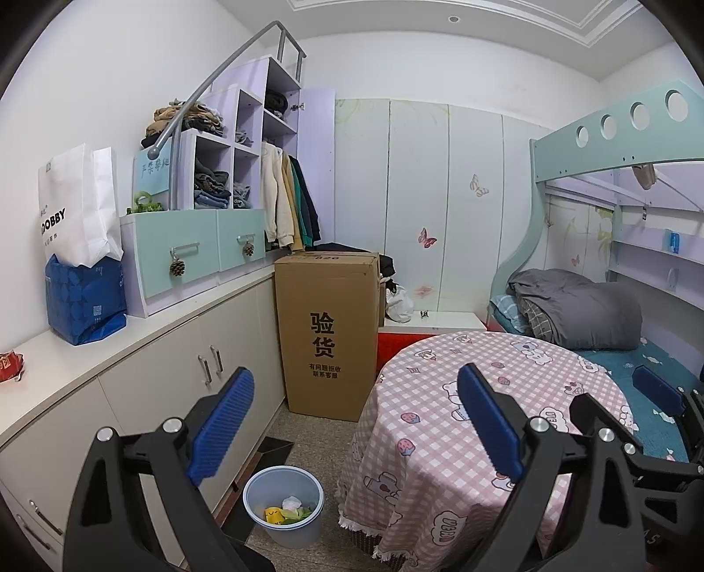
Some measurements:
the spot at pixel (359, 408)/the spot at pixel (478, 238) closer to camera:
The spot at pixel (359, 408).
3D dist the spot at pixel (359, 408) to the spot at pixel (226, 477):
736 mm.
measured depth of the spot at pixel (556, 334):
1046 mm.
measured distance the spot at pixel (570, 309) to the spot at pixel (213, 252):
1634 mm.
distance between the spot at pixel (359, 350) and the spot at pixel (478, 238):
1107 mm.
